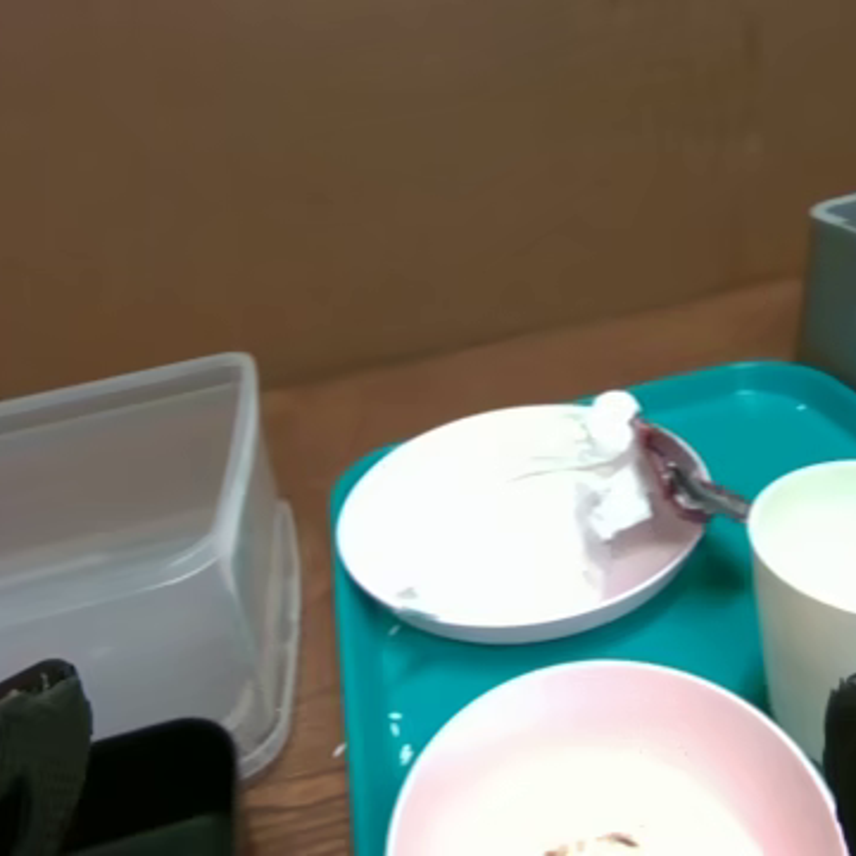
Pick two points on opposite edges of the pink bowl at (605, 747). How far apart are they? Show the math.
True size ≈ 11.1 cm
Opposite edges: (419, 758), (802, 758)
Apparent size = 802 − 419 = 383 px
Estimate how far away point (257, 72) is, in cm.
52.2
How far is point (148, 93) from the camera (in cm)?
52.0
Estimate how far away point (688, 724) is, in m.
0.25
